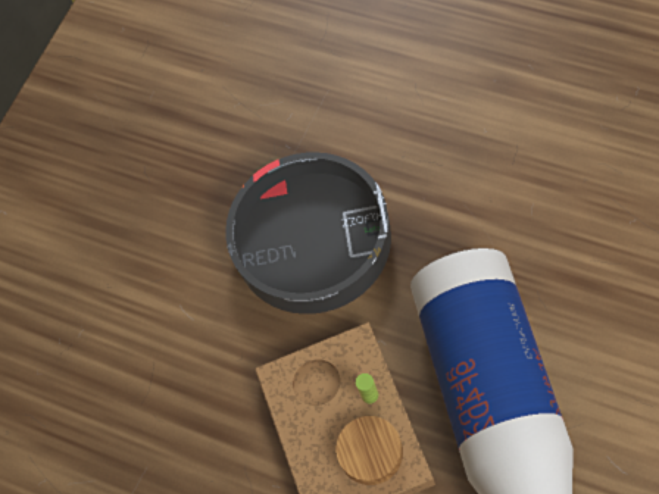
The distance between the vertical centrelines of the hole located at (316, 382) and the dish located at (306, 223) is 8 centimetres.
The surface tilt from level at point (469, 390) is 32 deg.
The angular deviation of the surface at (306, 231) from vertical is 90 deg.
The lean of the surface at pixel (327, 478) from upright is 90 deg.
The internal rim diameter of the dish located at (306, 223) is 7 centimetres.
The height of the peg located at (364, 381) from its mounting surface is 2 centimetres.
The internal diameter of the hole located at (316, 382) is 2 centimetres.
